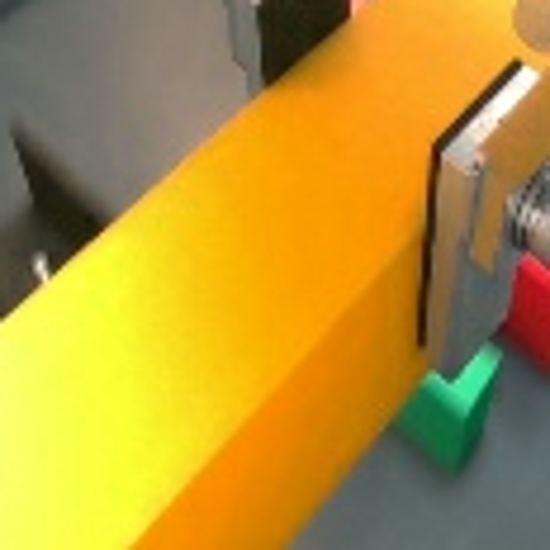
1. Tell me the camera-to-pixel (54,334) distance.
I'd estimate 0.122 m.
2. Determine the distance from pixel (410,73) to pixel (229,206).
I get 0.043 m.
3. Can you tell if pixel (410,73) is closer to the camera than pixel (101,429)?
no
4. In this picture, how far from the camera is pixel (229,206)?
It's 0.134 m away.
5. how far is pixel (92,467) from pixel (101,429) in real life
My estimate is 0.005 m.
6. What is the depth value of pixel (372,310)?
0.128 m or so.
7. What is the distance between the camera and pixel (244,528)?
Around 0.124 m.
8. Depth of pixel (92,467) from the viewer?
Roughly 0.109 m from the viewpoint.
